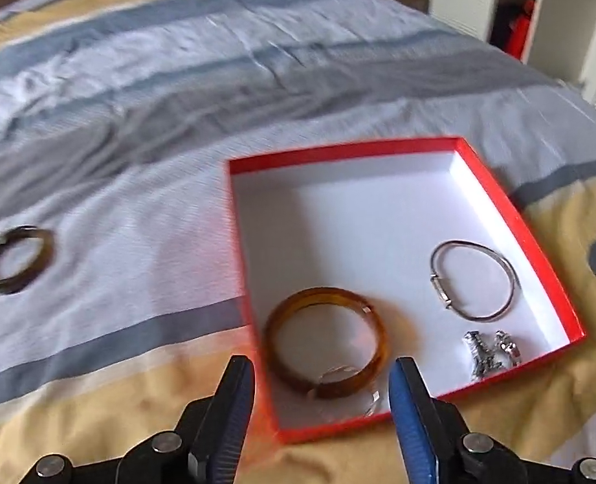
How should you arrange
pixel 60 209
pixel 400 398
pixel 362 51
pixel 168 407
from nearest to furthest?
pixel 400 398 < pixel 168 407 < pixel 60 209 < pixel 362 51

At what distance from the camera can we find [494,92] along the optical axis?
1.588 feet

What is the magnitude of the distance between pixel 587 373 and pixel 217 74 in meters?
0.544

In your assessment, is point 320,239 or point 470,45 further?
point 470,45

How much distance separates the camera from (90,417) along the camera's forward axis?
0.639 feet

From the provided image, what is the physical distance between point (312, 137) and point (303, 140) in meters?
0.011

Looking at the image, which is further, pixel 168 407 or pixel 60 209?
pixel 60 209

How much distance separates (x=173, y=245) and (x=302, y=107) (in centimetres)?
22.4

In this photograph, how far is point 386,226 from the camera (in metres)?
0.303

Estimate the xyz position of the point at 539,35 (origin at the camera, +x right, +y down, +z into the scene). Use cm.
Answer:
(90.2, -81.1, 117.2)

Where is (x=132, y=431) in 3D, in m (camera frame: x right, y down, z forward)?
(-0.094, 0.103, 0.191)

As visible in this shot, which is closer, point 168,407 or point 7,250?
point 168,407

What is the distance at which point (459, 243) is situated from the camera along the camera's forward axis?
292mm

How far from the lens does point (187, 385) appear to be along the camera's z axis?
214 mm

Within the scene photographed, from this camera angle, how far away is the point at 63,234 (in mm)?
304

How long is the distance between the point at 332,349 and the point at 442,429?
16.1cm

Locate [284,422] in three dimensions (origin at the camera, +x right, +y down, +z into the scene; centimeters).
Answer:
(-0.8, 9.9, 20.3)

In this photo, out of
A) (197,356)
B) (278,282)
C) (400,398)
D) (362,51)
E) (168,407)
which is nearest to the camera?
(400,398)

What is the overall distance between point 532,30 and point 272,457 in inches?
63.33

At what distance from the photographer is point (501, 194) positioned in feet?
0.921

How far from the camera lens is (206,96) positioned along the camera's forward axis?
467 millimetres

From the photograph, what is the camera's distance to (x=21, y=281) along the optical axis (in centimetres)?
26.7

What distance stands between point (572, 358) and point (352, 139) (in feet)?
0.899
